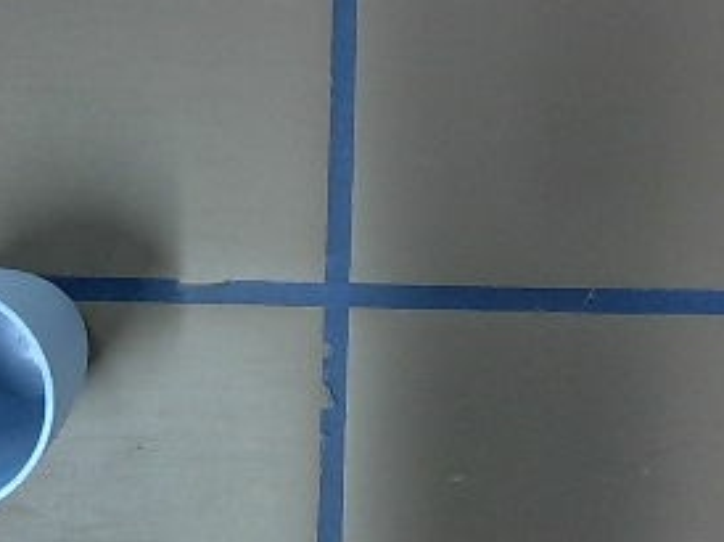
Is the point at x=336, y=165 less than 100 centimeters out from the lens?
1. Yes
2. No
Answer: 1. Yes
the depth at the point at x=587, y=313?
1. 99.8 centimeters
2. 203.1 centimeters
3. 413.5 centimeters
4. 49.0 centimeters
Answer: 4. 49.0 centimeters
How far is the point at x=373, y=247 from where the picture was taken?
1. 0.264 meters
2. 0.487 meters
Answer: 2. 0.487 meters
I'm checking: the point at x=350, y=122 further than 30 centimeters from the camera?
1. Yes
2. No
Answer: 1. Yes
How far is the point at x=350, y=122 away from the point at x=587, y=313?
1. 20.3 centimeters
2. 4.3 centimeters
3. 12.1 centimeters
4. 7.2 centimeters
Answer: 3. 12.1 centimeters
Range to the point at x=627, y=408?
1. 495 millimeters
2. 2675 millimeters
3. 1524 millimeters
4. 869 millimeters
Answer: 1. 495 millimeters
